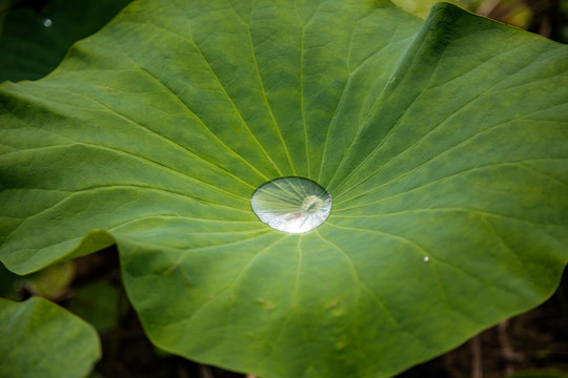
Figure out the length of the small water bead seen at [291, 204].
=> 0.050 m
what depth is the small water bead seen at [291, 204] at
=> 0.479 m
